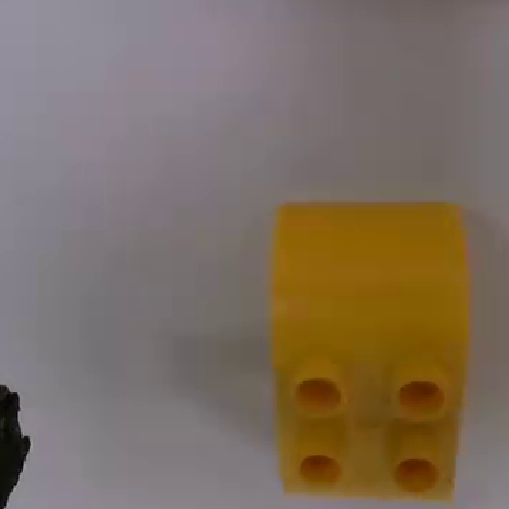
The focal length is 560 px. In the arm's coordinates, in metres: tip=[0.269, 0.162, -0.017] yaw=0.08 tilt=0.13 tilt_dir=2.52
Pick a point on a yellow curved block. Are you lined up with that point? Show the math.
Yellow curved block: pixel (370, 349)
Where the gripper would land: (291, 415)
Gap right in the picture: about 0.012 m
Gap up in the picture: about 0.017 m
Picture right, in the arm's axes = (cos(yaw), sin(yaw)) = (cos(0.08), sin(0.08)) = (0.997, 0.080)
Picture up, in the arm's axes = (-sin(yaw), cos(yaw)) = (-0.080, 0.997)
Move = gap right * picture right + gap up * picture up = 0.012 * (0.997, 0.080) + 0.017 * (-0.080, 0.997) = (0.011, 0.018) m
Goal = tip + move = (0.269, 0.162) + (0.011, 0.018) = (0.280, 0.180) m
Length of the move = sqrt(0.011^2 + 0.018^2) = 0.021 m
Lined up (within 0.02 m)? 0.021 >= 0.02, so no
